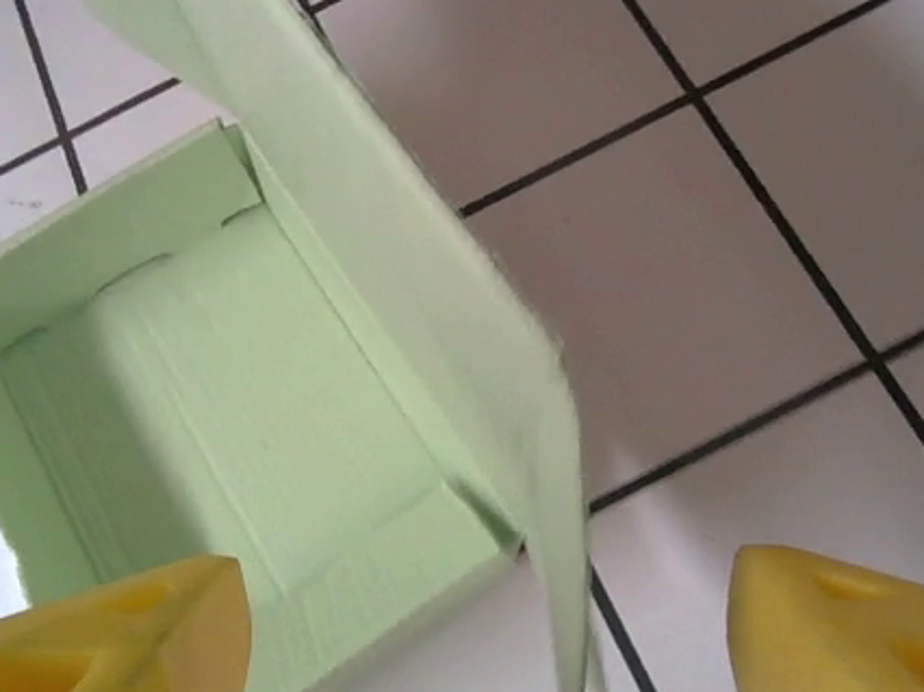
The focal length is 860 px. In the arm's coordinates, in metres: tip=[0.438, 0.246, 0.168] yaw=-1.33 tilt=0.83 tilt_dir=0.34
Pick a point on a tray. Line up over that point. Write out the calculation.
Tray: at (207, 402)
Going straight down, the gripper lands at: (542, 600)
Offset right in the picture ≈ -0.103 m
Offset up in the picture ≈ 0.060 m
Picture right, in the arm's axes = (cos(yaw), sin(yaw)) = (cos(-1.33), sin(-1.33)) = (0.238, -0.971)
Picture up, in the arm's axes = (-sin(yaw), cos(yaw)) = (0.971, 0.238)
Move = offset right × picture right + offset up × picture up = -0.103 × (0.238, -0.971) + 0.060 × (0.971, 0.238) = (0.034, 0.114) m
Goal = tip + move = (0.438, 0.246) + (0.034, 0.114) = (0.472, 0.360) m
Length of the move = √(0.034² + 0.114²) = 0.119 m
Lined up before moving (within 0.02 m)? 0.119 ≥ 0.02, so no
